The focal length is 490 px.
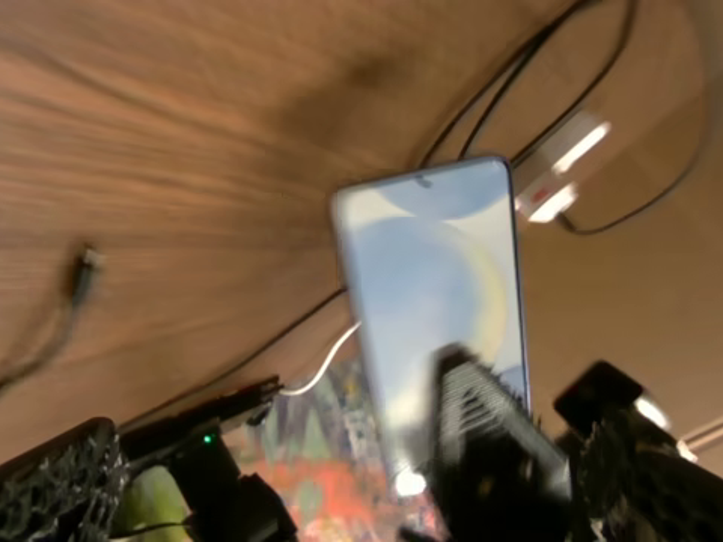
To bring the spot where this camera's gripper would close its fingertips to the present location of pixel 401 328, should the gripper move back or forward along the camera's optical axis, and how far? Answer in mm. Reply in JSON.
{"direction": "forward", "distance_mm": 117}

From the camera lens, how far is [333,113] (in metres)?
0.227

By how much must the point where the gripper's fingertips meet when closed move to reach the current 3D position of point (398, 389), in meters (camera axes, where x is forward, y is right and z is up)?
(0.125, 0.017, -0.019)

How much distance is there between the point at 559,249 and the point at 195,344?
0.678 metres

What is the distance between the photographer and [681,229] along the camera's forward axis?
760mm

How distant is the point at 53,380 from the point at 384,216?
0.223m

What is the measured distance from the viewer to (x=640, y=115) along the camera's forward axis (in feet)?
2.091

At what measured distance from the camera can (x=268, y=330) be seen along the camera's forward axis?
452 millimetres

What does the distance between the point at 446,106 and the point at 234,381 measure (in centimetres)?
37.8

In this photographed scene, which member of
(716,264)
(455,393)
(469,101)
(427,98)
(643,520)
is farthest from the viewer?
(716,264)

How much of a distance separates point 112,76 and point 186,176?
6.1 centimetres

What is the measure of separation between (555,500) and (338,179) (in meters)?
0.200

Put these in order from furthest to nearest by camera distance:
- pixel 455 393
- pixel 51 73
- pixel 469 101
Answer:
pixel 469 101, pixel 455 393, pixel 51 73

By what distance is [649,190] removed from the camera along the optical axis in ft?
2.555

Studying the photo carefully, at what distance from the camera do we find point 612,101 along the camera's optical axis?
494 millimetres

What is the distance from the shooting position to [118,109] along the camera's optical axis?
0.155 metres

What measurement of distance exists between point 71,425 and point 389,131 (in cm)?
31.0

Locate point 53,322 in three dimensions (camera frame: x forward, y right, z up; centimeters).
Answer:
(23.2, -14.7, -2.5)

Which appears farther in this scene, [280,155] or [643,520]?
[280,155]

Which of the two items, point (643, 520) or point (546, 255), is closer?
point (643, 520)

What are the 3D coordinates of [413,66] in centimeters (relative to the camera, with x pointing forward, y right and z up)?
(23.3, 2.5, 9.7)

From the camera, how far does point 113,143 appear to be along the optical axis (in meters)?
0.165

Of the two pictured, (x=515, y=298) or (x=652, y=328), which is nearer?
(x=515, y=298)

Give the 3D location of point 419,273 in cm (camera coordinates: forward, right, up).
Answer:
(20.6, 2.4, -0.1)

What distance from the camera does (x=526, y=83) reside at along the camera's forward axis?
33.0cm

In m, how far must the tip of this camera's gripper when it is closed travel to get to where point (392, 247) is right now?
0.114

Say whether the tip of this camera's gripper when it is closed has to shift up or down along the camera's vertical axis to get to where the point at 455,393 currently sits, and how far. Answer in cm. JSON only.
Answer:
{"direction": "down", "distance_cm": 2.0}
